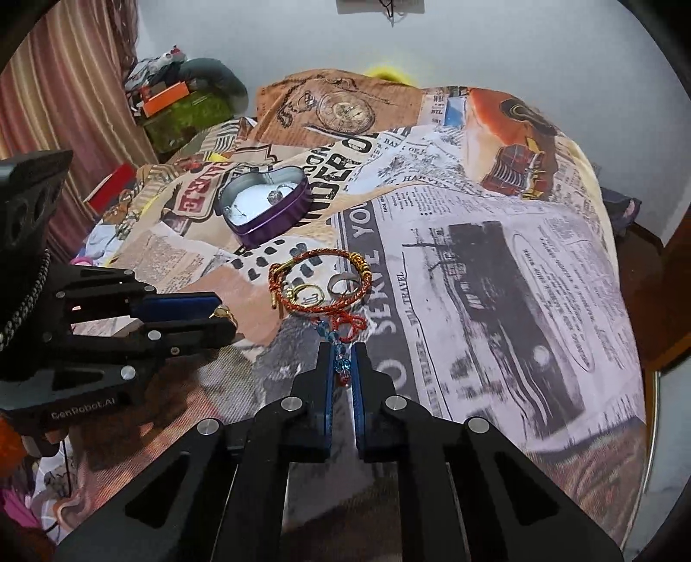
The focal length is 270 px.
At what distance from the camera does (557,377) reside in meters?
0.12

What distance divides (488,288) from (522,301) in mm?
29

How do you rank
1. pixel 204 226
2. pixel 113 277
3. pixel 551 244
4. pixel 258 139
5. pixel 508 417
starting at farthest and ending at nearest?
1. pixel 258 139
2. pixel 204 226
3. pixel 551 244
4. pixel 113 277
5. pixel 508 417

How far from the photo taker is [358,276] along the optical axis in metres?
0.17

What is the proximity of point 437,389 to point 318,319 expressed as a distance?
0.250 feet

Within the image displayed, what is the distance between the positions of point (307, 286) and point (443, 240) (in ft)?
0.35

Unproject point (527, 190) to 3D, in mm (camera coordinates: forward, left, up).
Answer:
(283, -265, 132)

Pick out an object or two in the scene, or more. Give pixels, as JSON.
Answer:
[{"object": "striped curtain", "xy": [65, 108]}]

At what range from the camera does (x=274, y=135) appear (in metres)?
0.49

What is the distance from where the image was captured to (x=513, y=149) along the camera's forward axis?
36.3cm

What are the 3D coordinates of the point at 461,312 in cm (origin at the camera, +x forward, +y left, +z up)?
(15.4, -7.8, -1.7)

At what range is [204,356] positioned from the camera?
13.5cm

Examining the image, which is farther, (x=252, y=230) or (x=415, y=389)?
(x=252, y=230)

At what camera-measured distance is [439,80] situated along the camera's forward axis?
925 mm

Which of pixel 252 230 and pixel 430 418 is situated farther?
pixel 252 230

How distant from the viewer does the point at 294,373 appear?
12.8cm

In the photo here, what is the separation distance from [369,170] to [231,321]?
0.24m

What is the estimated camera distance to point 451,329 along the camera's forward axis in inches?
5.74
